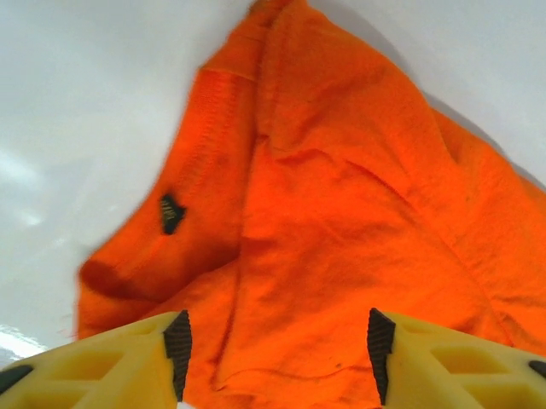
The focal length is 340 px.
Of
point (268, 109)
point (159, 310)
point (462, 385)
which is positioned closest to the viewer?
point (462, 385)

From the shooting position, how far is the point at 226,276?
0.597 feet

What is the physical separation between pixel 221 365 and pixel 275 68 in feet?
0.53

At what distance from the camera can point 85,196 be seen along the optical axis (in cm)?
17.6

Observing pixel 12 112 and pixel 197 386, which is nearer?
pixel 12 112

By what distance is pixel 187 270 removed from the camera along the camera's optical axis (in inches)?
7.45

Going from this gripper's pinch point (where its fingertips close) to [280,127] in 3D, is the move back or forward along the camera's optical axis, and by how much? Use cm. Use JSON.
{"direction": "forward", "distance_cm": 5.8}

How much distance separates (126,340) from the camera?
0.240 ft

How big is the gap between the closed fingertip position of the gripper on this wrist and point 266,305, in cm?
9.8

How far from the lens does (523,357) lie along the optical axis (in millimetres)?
64

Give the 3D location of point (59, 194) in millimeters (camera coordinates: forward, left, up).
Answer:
(174, 112, 5)

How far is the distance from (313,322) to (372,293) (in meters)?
0.04

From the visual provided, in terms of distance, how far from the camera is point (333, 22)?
16.3 centimetres

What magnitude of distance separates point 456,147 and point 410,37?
6.2 cm

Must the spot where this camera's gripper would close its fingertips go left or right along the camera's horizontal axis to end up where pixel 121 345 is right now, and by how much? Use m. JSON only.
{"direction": "left", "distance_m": 0.034}

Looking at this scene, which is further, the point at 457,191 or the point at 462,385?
the point at 457,191

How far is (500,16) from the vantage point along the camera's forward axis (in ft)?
0.56

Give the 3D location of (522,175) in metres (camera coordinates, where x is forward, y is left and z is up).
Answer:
(0.194, -0.146, 0.017)

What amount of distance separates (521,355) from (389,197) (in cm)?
12.2

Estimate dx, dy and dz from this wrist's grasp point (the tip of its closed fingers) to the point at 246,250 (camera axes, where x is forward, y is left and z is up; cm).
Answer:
(9.2, 1.6, 0.9)

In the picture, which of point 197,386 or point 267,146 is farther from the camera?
point 197,386

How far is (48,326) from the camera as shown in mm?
194

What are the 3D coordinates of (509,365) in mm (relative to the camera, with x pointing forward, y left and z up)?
(62, -44, -30)

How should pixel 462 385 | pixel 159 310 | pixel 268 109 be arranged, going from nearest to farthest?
pixel 462 385, pixel 268 109, pixel 159 310

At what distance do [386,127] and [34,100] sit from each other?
0.563 ft

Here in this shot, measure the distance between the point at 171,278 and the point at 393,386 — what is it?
14.0 centimetres

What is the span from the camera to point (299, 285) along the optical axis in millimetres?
189
